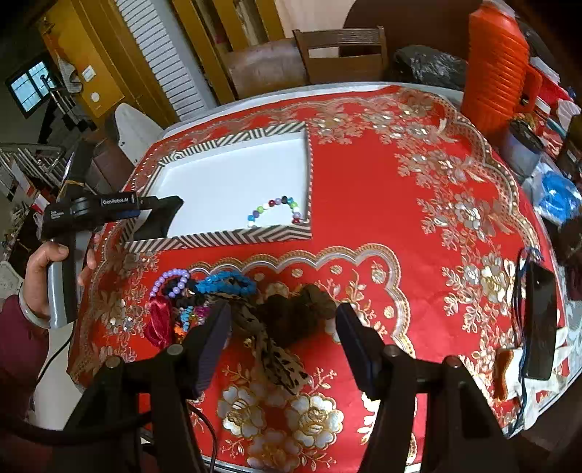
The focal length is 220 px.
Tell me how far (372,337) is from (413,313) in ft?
0.494

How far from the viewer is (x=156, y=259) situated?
1.046 feet

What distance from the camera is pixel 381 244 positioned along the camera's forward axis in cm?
24.2

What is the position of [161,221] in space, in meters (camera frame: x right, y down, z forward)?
(-0.195, -0.044, 0.324)

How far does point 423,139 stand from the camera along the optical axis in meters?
0.315

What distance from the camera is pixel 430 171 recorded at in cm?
27.6

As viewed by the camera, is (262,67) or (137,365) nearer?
(137,365)

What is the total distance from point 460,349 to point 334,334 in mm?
144

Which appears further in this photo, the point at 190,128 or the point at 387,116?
the point at 190,128

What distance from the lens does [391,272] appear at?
0.223 metres

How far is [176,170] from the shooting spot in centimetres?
43.2

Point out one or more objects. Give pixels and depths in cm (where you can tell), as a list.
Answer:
- purple bead bracelet (172, 282)
- multicoloured bead bracelet (274, 210)
- orange ribbed jug (499, 62)
- leopard-print scrunchie (266, 341): 20.0 cm
- black phone (542, 320)
- blue bead bracelet (224, 283)

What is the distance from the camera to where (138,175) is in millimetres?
496

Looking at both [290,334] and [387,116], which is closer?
[290,334]

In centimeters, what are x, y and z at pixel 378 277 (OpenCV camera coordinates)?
(10.5, 3.2, 22.4)

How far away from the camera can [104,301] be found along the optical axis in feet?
1.007

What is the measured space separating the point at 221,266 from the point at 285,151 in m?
0.227

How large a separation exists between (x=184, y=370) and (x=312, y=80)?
1.021m
